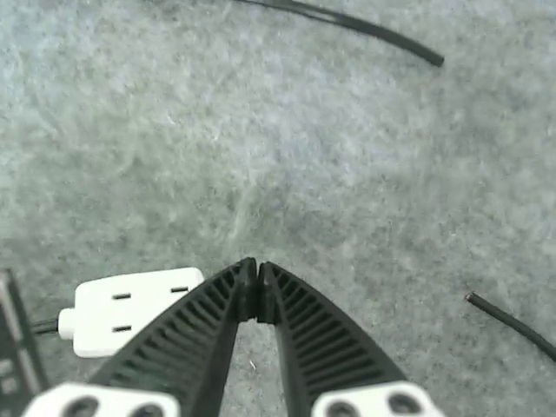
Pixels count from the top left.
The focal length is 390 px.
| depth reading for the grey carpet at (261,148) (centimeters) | 18.2 |
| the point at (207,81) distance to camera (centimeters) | 18.3 |
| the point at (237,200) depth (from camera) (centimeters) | 18.0 |
